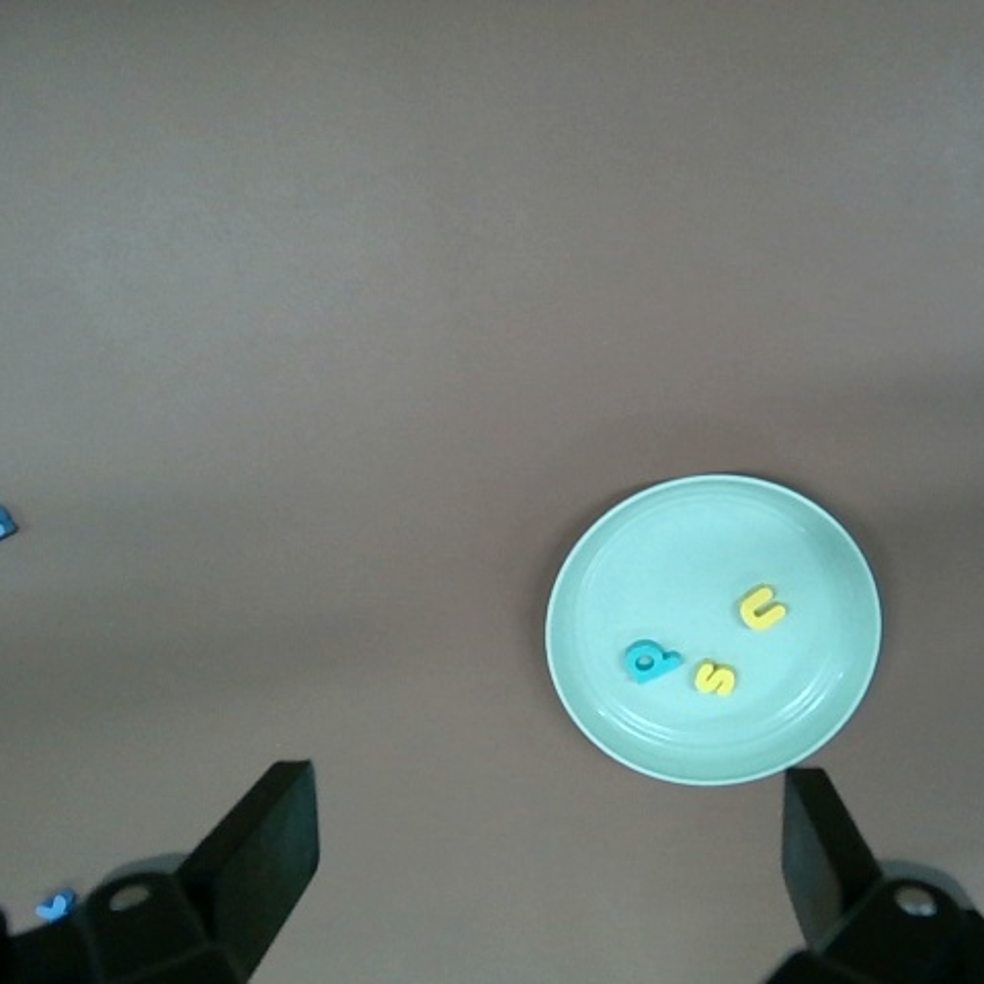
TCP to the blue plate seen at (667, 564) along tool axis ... 0.315 m
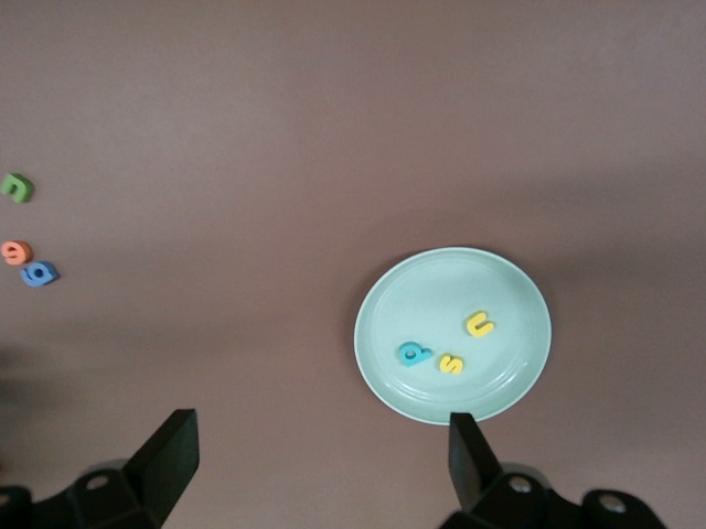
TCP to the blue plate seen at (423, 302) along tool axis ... 0.281 m
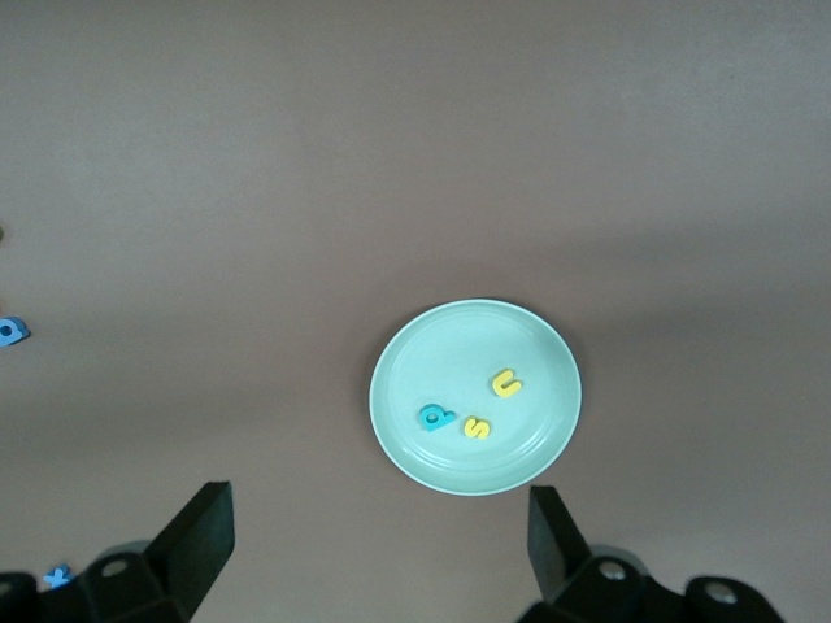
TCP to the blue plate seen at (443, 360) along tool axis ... 0.315 m
